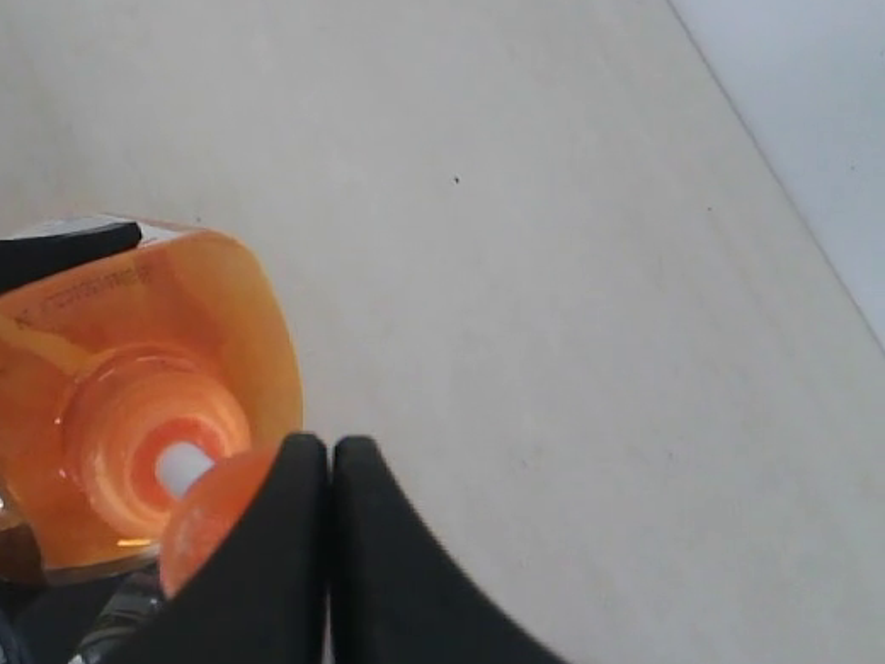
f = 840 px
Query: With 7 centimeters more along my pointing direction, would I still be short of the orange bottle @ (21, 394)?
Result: No
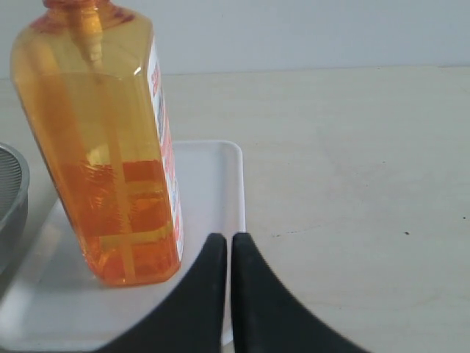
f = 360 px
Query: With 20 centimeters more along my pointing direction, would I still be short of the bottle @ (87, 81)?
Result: No
